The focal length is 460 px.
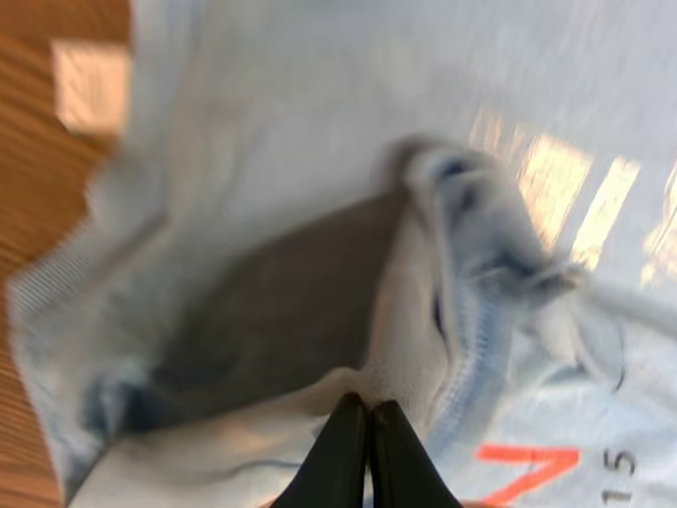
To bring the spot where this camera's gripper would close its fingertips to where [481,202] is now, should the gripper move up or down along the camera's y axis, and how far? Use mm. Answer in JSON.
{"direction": "up", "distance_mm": 54}

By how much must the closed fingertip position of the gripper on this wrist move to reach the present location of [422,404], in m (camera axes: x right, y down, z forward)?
(0.030, 0.030, 0.098)

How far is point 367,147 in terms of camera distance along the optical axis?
17.0 centimetres

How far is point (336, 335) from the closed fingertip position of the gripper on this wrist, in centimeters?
9.2

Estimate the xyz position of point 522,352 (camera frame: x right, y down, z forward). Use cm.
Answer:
(7.9, 4.2, 19.0)

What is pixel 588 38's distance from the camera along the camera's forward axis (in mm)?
161

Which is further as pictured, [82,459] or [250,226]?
[82,459]

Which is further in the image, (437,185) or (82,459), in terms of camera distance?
(82,459)

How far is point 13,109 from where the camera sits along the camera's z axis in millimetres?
167

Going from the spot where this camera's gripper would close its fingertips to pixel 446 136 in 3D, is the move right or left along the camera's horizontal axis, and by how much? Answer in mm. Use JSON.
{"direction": "right", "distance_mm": 35}

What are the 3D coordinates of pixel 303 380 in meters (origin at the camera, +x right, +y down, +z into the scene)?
(-0.014, 0.052, 0.192)

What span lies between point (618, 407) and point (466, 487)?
0.079 m

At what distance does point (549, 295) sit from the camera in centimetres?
18.5

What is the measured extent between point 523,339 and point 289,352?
0.323 ft

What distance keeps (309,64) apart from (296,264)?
0.242 feet

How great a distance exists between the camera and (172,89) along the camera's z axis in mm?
165

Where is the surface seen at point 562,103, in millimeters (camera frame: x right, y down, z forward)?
(85, -57, 167)

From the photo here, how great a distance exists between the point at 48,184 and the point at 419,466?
17.0cm

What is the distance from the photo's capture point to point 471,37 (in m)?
0.161

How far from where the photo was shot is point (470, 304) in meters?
0.185

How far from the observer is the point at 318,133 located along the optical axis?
169mm

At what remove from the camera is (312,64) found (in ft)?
0.534

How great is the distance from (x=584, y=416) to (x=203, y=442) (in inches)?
6.60

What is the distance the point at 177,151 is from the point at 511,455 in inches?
7.54

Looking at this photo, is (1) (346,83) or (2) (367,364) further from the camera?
(2) (367,364)
